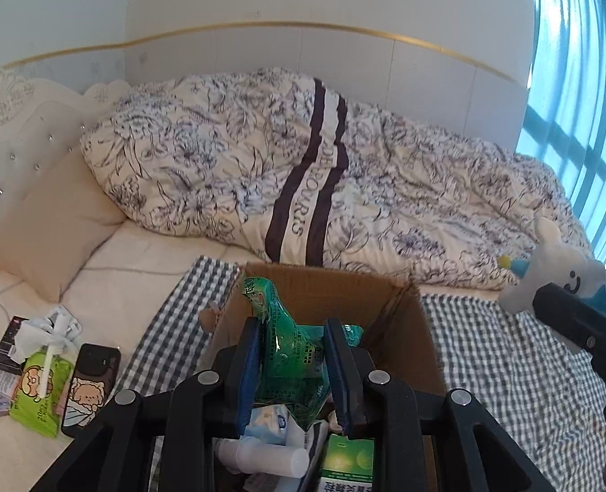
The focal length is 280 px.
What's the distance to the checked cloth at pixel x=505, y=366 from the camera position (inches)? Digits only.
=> 15
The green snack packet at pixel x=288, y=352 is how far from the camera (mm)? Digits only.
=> 104
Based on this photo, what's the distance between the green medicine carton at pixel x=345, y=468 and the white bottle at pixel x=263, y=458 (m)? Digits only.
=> 0.08
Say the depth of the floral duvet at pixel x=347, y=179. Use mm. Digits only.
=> 712
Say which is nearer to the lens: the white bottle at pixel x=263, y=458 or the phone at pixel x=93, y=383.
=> white bottle
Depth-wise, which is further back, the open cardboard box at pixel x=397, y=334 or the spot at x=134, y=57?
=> spot at x=134, y=57
